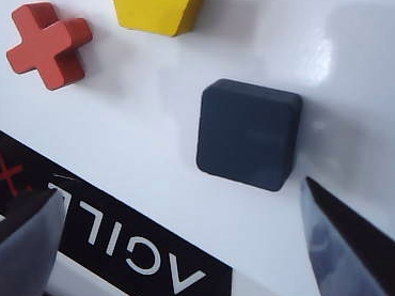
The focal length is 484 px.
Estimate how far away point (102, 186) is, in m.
0.210
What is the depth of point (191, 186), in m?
0.193
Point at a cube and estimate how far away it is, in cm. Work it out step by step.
Pixel: (248, 134)
Edge pixels: (238, 182), (256, 84)
Size in pixels = sqrt((256 - 238)^2 + (182 - 84)^2) = 100 px
Real size ≈ 3.4 cm
Depth = focal length * real size / size in pixels = 484 * 3.4 / 100 = 16.5 cm
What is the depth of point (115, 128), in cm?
19.8
